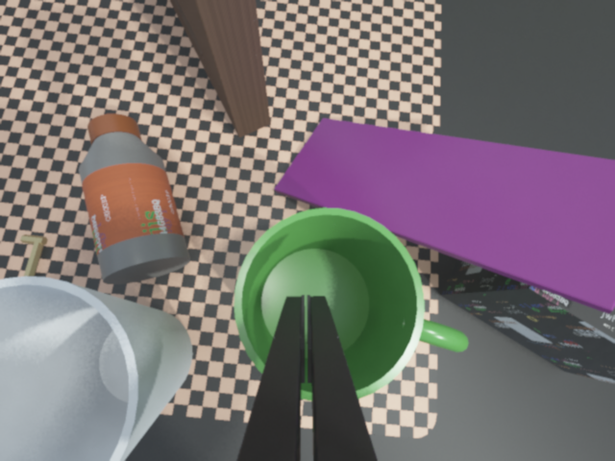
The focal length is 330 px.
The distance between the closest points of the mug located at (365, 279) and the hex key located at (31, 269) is 15 cm.
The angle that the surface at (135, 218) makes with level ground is 20°.
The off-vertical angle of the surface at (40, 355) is 7°.
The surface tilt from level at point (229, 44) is 90°.
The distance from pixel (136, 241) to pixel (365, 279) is 14 cm.
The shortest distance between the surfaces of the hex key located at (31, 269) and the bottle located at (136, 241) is 5 cm.
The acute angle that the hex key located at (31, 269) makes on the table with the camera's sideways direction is 83°.
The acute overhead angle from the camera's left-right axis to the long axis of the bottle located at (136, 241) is 71°.
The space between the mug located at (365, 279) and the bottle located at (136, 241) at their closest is 5 cm.
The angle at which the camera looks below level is 77°.
